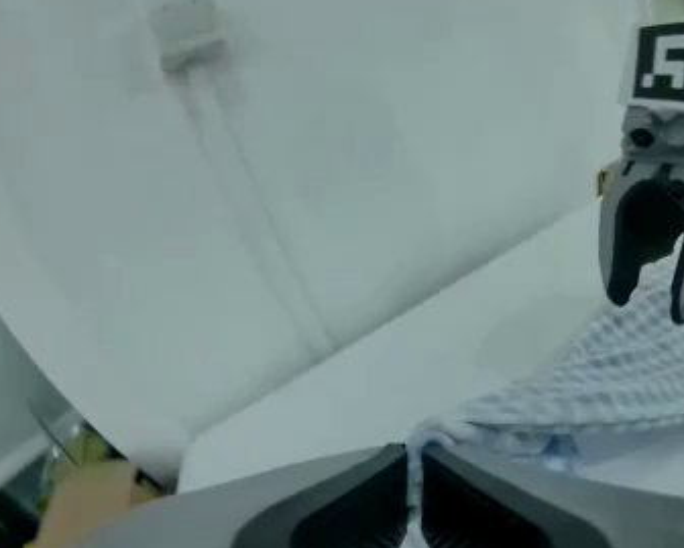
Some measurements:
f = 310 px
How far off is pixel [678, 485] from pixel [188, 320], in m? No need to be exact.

It's about 0.58 m.

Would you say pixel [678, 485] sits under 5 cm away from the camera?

no

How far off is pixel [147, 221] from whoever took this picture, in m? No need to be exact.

About 0.38 m.

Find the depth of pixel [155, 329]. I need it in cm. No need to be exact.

I'd estimate 41 cm.

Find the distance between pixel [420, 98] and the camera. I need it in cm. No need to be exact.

Close to 49 cm.

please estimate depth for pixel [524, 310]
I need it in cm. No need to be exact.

Depth: 39 cm.

